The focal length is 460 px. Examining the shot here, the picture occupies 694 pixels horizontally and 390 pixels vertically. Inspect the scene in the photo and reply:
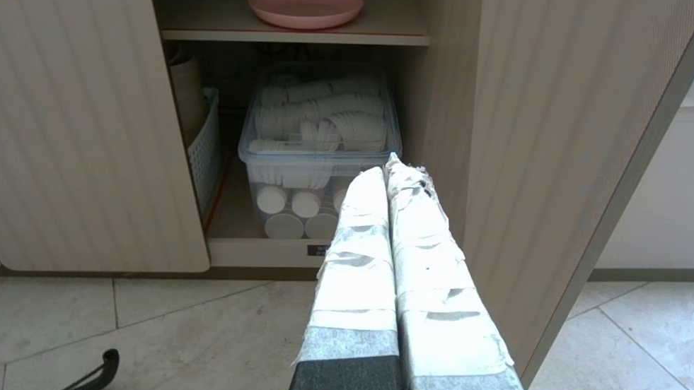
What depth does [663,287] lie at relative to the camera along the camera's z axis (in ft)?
3.208

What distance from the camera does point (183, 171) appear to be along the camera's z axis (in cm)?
77.7

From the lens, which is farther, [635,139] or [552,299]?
[552,299]

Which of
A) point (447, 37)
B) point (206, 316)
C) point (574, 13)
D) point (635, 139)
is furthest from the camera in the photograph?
point (206, 316)

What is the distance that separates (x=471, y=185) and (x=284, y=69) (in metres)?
0.707

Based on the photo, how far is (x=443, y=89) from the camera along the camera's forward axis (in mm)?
660

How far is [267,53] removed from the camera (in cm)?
112.5

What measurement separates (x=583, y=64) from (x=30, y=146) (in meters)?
0.803

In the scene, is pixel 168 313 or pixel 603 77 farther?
pixel 168 313

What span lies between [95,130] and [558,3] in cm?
67.5

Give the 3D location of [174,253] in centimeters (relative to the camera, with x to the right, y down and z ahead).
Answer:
(-34.1, 11.6, 89.8)

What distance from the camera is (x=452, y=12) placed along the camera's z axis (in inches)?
23.94

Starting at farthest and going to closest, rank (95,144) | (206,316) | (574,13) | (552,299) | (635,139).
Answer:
(206,316), (95,144), (552,299), (574,13), (635,139)

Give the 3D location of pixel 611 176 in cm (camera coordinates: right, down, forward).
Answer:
(19.0, -1.3, 32.5)

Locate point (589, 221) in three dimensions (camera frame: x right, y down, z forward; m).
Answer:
(0.189, 0.021, 0.352)

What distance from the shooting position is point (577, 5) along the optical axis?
346mm

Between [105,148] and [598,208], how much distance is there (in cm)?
71.6

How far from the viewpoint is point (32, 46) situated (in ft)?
2.098

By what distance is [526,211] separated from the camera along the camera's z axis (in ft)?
1.449

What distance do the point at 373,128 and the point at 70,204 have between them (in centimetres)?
59.1

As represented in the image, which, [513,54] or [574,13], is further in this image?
[513,54]

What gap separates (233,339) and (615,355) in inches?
28.69

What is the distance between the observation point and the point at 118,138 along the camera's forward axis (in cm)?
73.5
